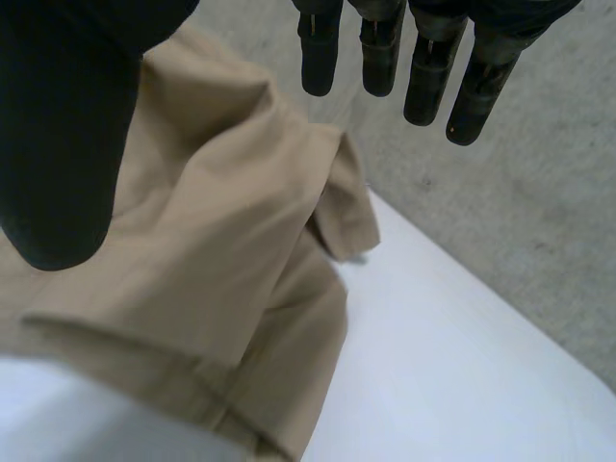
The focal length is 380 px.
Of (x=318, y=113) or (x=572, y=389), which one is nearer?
(x=572, y=389)

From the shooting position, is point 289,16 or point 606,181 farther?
point 289,16

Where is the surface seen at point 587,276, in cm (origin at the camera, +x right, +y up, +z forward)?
(43.6, -7.5, 57.9)

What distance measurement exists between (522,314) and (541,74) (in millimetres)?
380

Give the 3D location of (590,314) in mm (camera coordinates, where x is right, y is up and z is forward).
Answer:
(447, -135, 587)

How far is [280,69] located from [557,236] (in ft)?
1.869

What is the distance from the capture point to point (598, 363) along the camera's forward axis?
59.6cm

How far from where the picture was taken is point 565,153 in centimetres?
55.9

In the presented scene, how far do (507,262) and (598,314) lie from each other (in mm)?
148

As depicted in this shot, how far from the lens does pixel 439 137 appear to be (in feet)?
2.084

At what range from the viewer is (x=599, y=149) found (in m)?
0.539

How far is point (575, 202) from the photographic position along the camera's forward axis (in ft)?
1.857

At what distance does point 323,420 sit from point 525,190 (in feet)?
1.696

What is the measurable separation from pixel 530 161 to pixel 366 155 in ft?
0.873

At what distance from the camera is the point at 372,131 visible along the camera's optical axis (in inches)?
26.99

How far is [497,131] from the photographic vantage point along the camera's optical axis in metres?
0.594

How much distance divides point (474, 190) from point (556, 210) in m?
0.123

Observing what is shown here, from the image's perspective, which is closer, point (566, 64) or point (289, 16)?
point (566, 64)

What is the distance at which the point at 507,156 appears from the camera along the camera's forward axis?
594 millimetres

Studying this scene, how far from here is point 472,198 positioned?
632 millimetres

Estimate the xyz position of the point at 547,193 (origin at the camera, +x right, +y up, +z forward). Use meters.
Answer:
(0.374, 0.052, 0.580)
